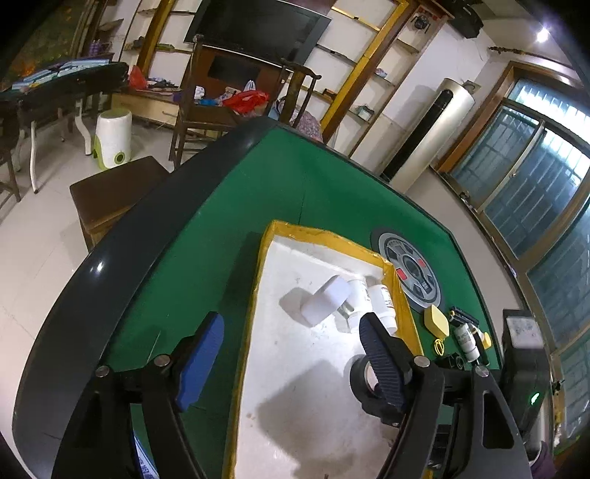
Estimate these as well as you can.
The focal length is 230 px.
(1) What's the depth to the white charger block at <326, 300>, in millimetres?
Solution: around 202mm
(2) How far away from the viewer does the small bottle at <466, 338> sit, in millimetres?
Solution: around 317mm
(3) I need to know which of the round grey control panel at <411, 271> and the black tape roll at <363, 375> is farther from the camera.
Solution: the round grey control panel
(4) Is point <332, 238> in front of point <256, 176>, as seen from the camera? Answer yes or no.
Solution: yes
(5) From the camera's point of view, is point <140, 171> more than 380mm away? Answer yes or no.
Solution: yes
